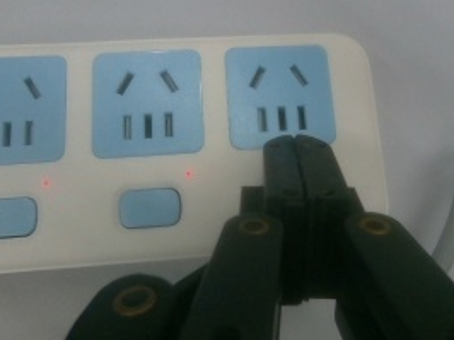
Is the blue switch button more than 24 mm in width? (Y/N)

N

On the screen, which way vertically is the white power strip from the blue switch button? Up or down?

up

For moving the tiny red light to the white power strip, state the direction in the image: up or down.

up

